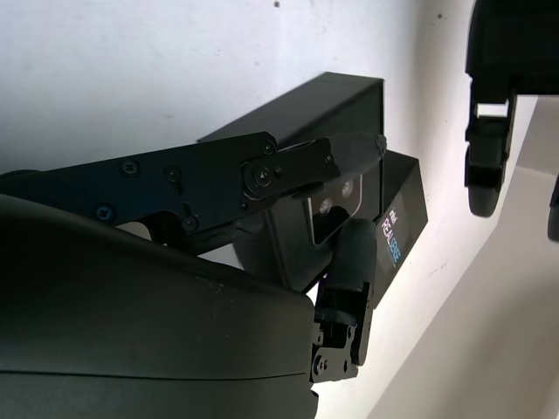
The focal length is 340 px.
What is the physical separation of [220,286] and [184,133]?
74mm

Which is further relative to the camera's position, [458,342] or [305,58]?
[458,342]

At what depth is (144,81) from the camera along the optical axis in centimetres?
10.7

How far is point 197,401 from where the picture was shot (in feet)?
0.212

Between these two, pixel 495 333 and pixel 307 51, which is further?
pixel 495 333

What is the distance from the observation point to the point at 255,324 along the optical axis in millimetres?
75

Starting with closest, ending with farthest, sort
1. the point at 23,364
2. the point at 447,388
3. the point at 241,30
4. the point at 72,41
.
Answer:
the point at 23,364, the point at 72,41, the point at 241,30, the point at 447,388

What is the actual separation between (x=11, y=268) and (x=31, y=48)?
0.070 metres

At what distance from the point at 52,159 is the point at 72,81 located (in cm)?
2.2

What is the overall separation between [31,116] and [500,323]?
73.8 cm

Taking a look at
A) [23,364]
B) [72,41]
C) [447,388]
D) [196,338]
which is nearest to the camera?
[23,364]

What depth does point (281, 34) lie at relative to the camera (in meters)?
0.147

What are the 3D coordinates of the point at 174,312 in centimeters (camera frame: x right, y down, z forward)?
(-2.0, 1.8, 6.0)

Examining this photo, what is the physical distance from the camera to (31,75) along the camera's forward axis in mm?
86

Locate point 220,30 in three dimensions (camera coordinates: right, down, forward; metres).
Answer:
(-0.024, -0.065, 0.123)

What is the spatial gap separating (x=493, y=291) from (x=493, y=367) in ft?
0.452

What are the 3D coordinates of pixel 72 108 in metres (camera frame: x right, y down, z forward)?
(-0.060, -0.028, 0.095)

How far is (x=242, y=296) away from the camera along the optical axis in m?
0.072

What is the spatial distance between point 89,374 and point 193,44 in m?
0.105

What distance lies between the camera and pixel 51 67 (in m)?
0.089

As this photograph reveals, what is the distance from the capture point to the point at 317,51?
169 mm

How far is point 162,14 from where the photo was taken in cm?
10.7
